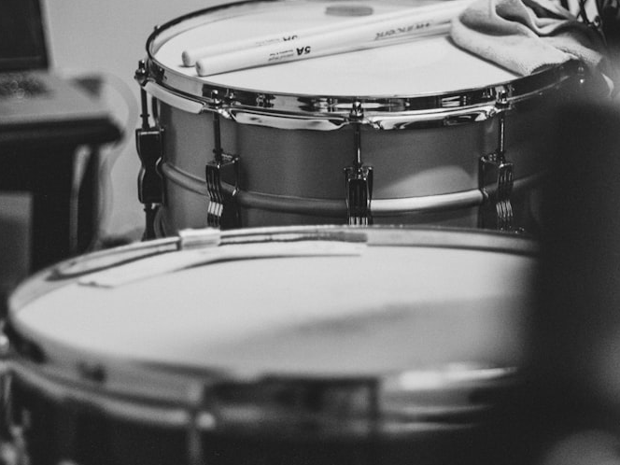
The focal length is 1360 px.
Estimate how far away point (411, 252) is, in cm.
86.7
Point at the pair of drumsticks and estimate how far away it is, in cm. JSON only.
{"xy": [340, 36], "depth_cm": 114.4}
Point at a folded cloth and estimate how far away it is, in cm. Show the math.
Location: (525, 33)
Opposite edges: (452, 20), (599, 46)
Apparent size = √((599 − 452)² + (46 − 20)²) = 149 px
Real size ≈ 12.7 cm
Depth = focal length × real size ÷ apparent size = 1360 × 12.7 ÷ 149 = 115.9 cm
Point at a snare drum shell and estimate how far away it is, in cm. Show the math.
Location: (325, 157)
Opposite edges: (165, 176), (543, 157)
Apparent size = √((543 − 165)² + (176 − 157)²) = 378 px
Real size ≈ 29.5 cm
Depth = focal length × real size ÷ apparent size = 1360 × 29.5 ÷ 378 = 106.1 cm
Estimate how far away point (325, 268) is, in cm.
84.6
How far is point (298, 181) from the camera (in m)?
1.055
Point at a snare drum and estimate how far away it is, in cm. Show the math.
Location: (345, 125)
Opposite edges: (159, 114), (543, 136)
Apparent size = √((543 − 159)² + (136 − 114)²) = 385 px
Real size ≈ 30.2 cm
Depth = focal length × real size ÷ apparent size = 1360 × 30.2 ÷ 385 = 106.7 cm
